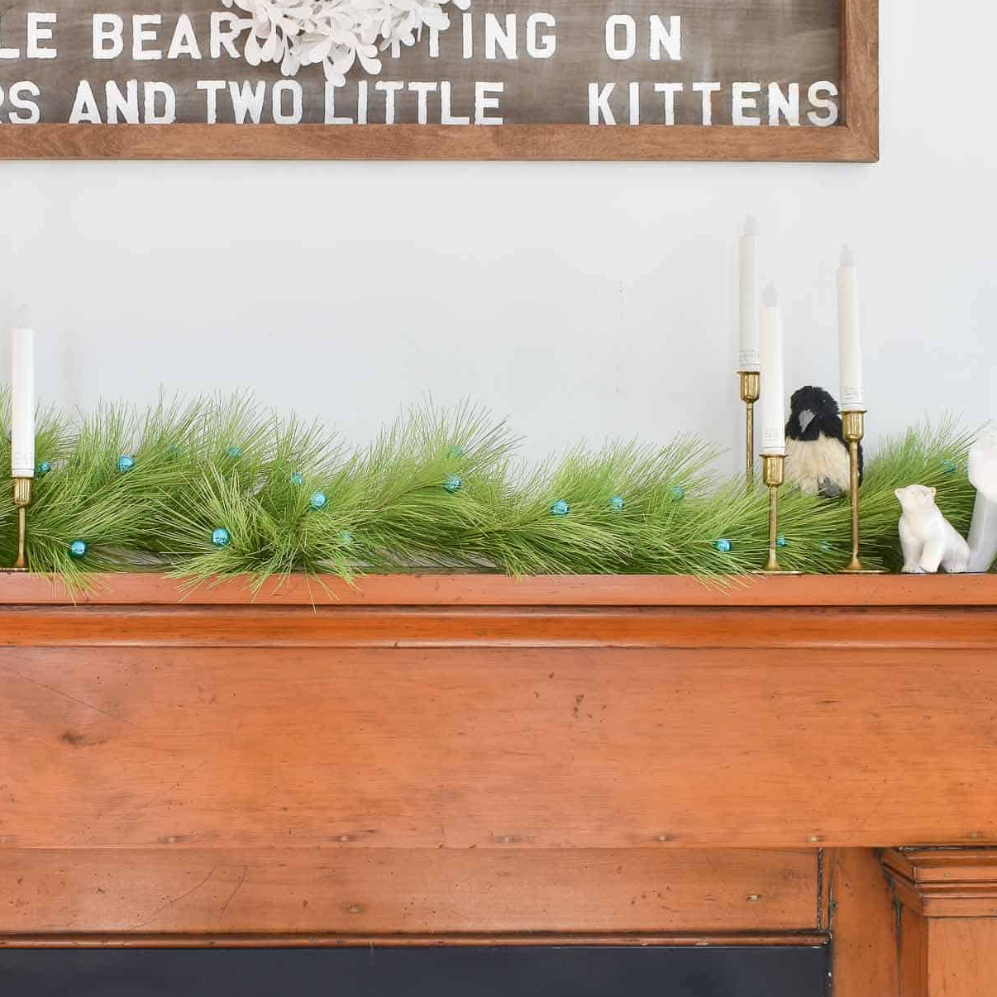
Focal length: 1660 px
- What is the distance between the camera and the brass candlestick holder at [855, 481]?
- approx. 5.6 feet
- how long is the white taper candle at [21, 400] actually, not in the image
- approx. 0.6 feet
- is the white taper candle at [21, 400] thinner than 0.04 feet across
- nope
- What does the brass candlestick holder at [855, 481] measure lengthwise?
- approx. 0.6 feet
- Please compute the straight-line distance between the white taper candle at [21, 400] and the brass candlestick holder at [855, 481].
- approx. 2.8 feet
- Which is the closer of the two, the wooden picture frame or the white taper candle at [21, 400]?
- the white taper candle
